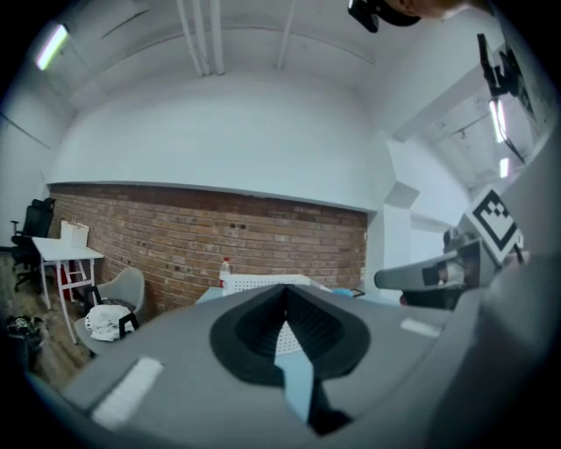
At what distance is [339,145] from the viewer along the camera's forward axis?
991 mm

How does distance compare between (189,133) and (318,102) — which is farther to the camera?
(318,102)

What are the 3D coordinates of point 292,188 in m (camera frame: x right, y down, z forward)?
(0.069, -0.216, 0.859)

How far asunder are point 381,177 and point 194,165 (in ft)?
4.76

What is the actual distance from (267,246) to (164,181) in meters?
0.86

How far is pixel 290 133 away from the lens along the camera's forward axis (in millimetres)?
918

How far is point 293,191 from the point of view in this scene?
0.86m

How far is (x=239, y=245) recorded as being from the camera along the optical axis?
887mm

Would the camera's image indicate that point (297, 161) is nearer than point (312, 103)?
Yes

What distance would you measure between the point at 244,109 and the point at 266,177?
0.68 metres

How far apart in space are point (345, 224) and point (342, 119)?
1.04m

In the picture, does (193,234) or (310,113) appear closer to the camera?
(193,234)

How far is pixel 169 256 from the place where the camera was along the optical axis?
2.560 feet

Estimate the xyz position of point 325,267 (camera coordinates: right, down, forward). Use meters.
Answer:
(0.343, 0.370, 0.975)

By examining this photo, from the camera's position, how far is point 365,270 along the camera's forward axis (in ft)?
3.37

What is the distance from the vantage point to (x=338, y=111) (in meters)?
1.07

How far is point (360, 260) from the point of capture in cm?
104.1

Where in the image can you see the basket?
(262, 283)
